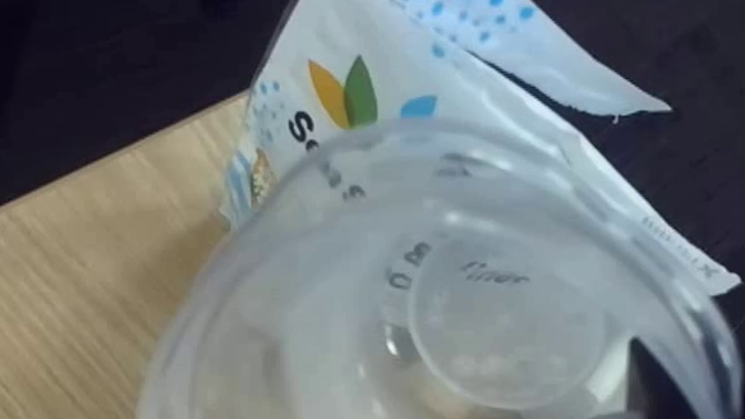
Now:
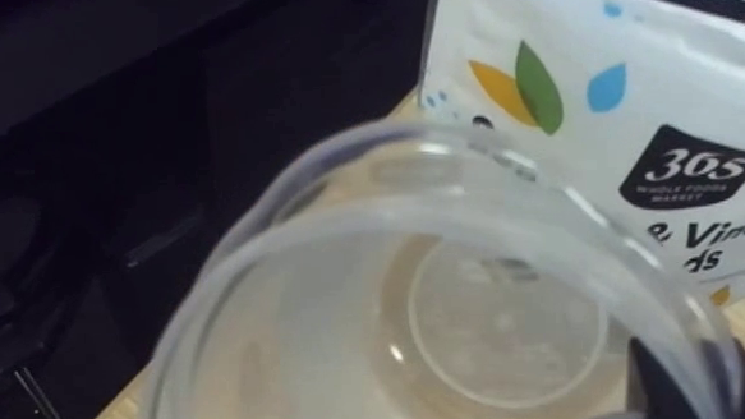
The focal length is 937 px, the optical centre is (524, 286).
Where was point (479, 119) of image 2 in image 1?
[302, 114]
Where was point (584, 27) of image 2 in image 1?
[413, 56]
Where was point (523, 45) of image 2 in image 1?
[358, 59]
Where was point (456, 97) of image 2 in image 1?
[288, 89]
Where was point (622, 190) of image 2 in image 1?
hidden
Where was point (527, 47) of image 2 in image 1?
[361, 62]
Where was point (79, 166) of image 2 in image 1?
out of view
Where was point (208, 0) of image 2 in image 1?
out of view
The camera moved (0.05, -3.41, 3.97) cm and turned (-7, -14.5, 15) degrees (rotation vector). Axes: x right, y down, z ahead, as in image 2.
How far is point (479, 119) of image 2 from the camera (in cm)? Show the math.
Same point in image 1: (302, 114)
Lens distortion: small
With the camera's turn undone = (302, 114) rotated by (7, 14.5, -15) degrees = (487, 34)
Disparity in y = 34 - 119 = -85 px
Pixels from centre = 34 - 286 = -252 px
Depth = (focal length · move down - pixels from centre · move ahead) / disparity = (937 · (-3.41) - (-252) · 3.97) / (-85) = (-3195.17 - (-1000.44)) / (-85) = -2194.73 / (-85) = 25.8 cm
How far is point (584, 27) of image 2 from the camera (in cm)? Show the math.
Same point in image 1: (413, 56)
Lens distortion: small
With the camera's turn undone = (413, 56) rotated by (7, 14.5, -15) degrees = (576, -60)
Disparity in y = -60 - 27 = -87 px
Pixels from centre = -60 - 286 = -346 px
Depth = (focal length · move down - pixels from centre · move ahead) / disparity = (937 · (-3.41) - (-346) · 3.97) / (-87) = (-3195.17 - (-1373.62)) / (-87) = -1821.55 / (-87) = 20.9 cm
